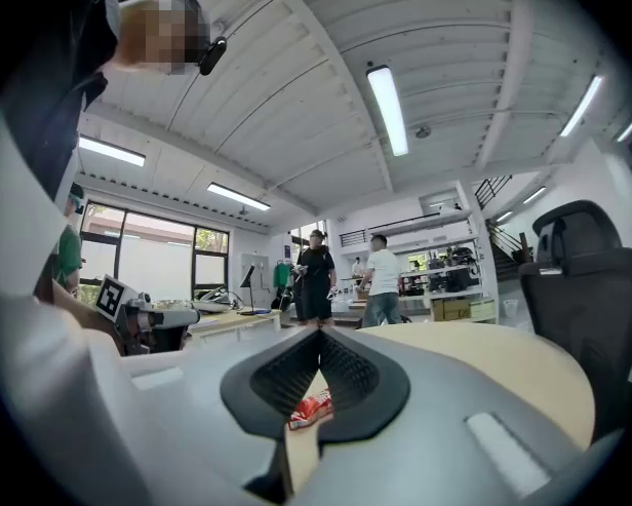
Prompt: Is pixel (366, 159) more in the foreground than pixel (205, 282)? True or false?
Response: True

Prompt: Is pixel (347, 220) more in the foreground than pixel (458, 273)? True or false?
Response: False

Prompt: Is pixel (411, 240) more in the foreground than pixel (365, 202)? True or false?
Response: False

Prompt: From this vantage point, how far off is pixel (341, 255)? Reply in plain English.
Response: Pixel (341, 255) sits about 8.18 m away.

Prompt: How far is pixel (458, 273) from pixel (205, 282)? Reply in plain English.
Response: Approximately 6.42 m.

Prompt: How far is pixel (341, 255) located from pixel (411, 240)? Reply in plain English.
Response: Estimated: 3.64 m.

